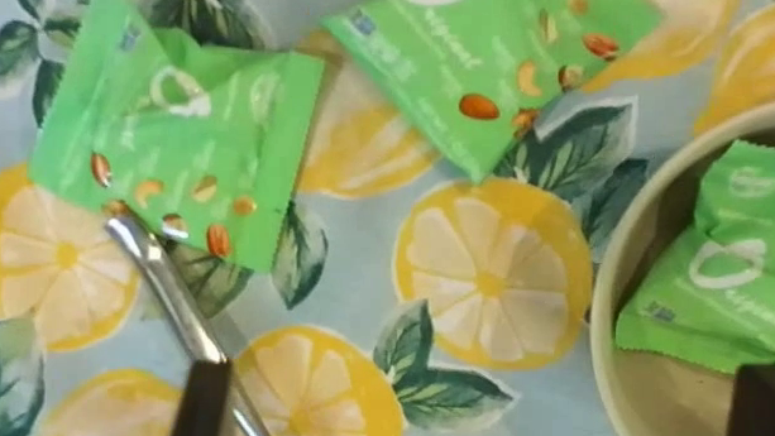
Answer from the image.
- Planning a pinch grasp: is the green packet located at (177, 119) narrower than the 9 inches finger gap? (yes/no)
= yes
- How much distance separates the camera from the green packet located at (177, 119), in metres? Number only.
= 0.34
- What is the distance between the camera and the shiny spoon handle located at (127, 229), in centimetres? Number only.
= 37
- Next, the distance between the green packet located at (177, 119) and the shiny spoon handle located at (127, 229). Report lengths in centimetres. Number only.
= 5
